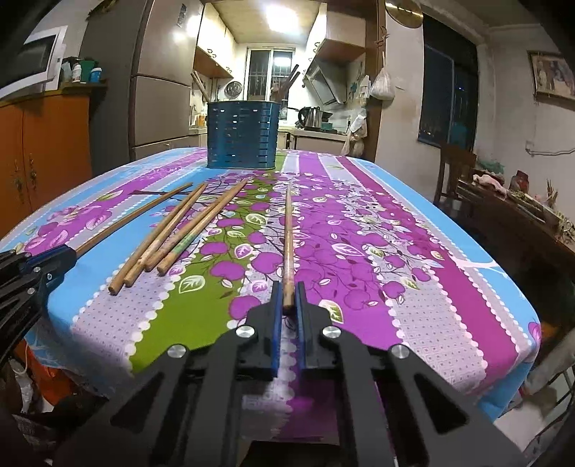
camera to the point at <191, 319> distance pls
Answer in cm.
Somewhere near 10.9 cm.
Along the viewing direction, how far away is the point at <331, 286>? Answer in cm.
Its depth is about 14.6 cm.
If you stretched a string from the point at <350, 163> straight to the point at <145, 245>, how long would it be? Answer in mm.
Somewhere around 610 mm.
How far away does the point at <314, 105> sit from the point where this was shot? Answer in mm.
3075 mm.
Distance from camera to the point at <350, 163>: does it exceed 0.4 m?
yes
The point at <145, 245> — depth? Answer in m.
0.159 m.
